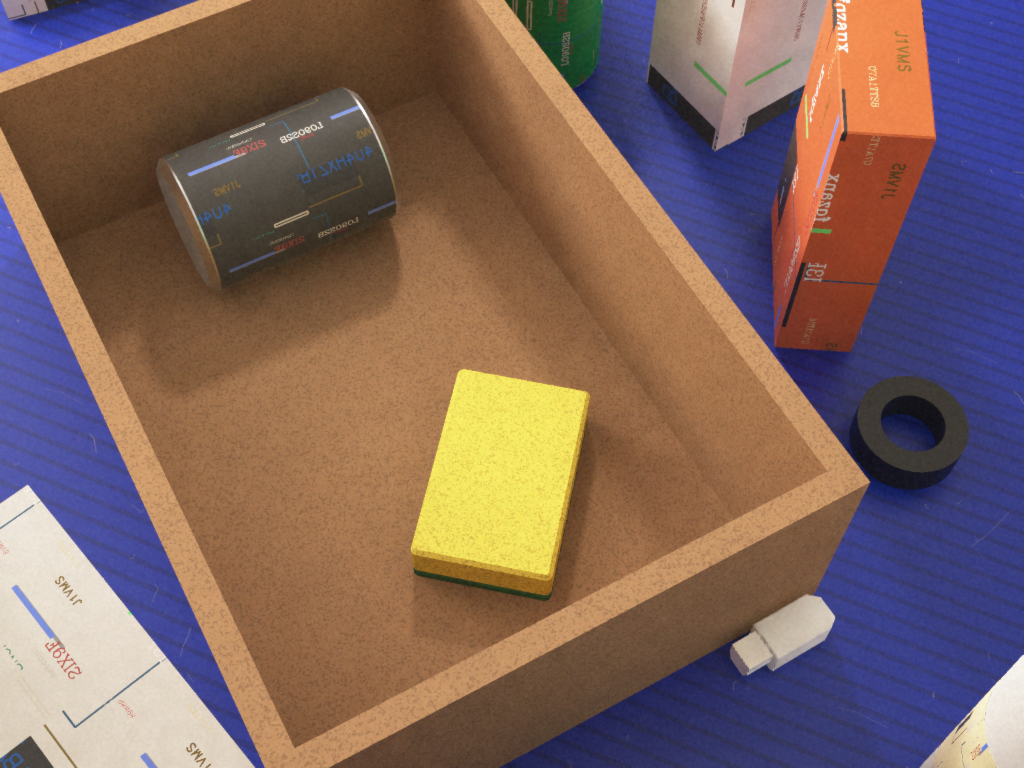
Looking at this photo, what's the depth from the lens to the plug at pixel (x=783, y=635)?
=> approximately 63.8 cm
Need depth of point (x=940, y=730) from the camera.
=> approximately 63.4 cm
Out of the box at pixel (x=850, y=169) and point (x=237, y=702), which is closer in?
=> point (x=237, y=702)
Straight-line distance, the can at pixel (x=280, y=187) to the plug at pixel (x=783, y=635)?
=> approximately 32.8 cm
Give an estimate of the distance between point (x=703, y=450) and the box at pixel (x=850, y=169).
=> approximately 15.4 cm
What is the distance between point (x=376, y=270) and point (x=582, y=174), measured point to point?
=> approximately 14.4 cm
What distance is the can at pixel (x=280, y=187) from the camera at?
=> approximately 70.4 cm
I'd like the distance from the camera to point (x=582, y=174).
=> approximately 67.1 cm
